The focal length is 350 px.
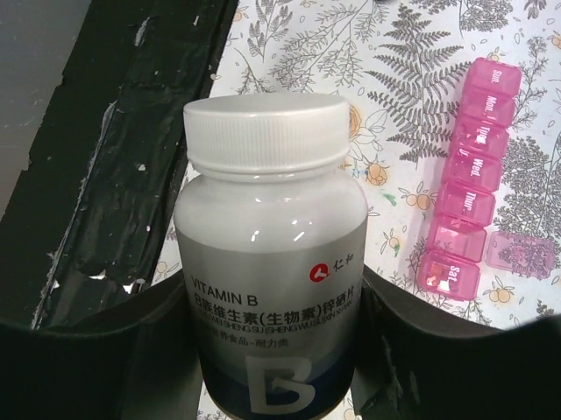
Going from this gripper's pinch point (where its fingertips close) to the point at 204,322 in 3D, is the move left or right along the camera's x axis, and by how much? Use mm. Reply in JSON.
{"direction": "left", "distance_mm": 18}

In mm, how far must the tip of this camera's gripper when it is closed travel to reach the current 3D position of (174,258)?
144

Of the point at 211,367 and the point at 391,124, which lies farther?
the point at 391,124

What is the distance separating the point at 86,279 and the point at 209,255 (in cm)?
23.8

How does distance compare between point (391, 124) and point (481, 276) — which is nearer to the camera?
point (481, 276)

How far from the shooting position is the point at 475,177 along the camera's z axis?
26.1 centimetres

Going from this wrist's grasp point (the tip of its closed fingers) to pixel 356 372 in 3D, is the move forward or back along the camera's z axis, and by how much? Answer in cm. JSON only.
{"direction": "back", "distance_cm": 3.8}

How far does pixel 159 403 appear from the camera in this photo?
0.079 m

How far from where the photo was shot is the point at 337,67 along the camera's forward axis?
1.001ft

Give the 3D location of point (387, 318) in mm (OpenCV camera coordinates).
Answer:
(25, 24, 80)

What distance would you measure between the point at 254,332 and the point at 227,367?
0.053ft

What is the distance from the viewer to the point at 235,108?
70mm

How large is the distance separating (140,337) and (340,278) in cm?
4.4

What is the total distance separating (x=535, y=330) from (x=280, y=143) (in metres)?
0.049

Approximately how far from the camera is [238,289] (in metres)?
0.075

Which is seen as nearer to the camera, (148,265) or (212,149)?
(212,149)

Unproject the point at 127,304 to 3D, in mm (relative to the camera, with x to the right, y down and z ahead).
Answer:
(-39, 23, 88)

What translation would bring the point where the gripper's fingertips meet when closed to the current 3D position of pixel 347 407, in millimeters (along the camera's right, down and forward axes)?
(50, 122, 99)

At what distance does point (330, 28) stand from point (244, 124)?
0.970ft

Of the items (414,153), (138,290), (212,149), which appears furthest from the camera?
(414,153)

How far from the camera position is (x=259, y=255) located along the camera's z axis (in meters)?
0.071

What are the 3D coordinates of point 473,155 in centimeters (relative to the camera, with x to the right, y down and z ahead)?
(15.0, -4.6, 26.5)

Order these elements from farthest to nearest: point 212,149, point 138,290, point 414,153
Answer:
point 414,153
point 138,290
point 212,149

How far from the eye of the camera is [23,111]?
29.3 cm

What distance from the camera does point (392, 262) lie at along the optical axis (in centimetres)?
27.0

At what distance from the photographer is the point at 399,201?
28.0cm

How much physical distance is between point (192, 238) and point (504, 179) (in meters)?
0.296
